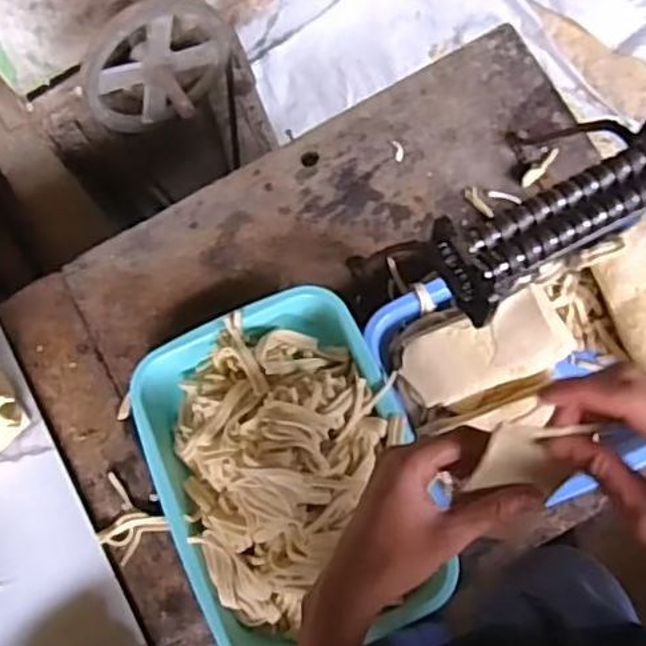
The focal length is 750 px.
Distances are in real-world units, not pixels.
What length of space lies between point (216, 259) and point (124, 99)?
1.346 feet

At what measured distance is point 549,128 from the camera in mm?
757

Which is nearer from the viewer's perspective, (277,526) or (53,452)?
(277,526)

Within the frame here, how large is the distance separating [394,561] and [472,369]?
26.1 centimetres

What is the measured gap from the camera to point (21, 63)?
987 mm

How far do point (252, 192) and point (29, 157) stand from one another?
421 millimetres

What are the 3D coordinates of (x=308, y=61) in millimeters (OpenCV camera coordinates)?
(-31, -578, 1730)

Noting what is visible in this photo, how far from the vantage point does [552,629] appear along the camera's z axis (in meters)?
0.662

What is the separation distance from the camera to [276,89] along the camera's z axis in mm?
1732

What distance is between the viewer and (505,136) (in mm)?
759

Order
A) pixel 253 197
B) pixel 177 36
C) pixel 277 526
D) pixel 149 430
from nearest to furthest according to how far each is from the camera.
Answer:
pixel 277 526 → pixel 149 430 → pixel 253 197 → pixel 177 36

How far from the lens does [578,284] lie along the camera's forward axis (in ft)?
2.249

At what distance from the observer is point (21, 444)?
0.713 meters

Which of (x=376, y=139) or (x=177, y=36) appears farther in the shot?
(x=177, y=36)

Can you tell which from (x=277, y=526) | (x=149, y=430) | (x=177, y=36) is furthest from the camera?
(x=177, y=36)

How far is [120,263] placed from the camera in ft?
2.523

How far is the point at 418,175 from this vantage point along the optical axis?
762mm

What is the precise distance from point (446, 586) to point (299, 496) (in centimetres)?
14.8

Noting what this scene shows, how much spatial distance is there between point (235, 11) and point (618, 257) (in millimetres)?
656

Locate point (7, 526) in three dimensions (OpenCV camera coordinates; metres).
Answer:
(-0.294, 0.192, 0.695)

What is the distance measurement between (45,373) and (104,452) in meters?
0.101

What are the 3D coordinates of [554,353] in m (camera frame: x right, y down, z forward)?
(0.204, 0.029, 0.650)
